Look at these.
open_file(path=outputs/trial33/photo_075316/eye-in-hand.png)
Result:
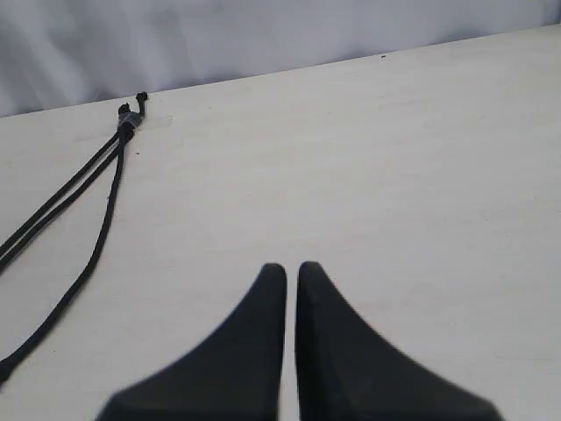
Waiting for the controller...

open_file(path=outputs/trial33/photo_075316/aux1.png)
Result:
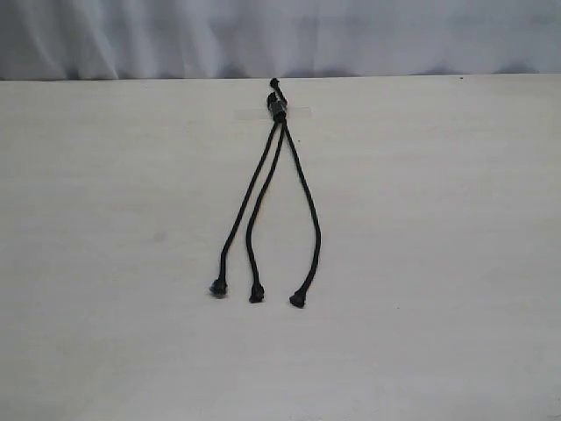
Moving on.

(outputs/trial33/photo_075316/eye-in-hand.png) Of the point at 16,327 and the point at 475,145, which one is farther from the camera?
The point at 475,145.
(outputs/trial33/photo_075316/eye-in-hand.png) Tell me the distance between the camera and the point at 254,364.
6.7 centimeters.
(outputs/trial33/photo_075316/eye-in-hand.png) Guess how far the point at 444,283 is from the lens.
32.1 centimeters.
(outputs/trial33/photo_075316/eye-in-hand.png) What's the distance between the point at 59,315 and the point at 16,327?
3.6 centimeters.
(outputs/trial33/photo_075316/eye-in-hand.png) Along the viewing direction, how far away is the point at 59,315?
35.9 centimeters.
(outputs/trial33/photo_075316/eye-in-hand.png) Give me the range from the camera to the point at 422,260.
34.2 centimeters.
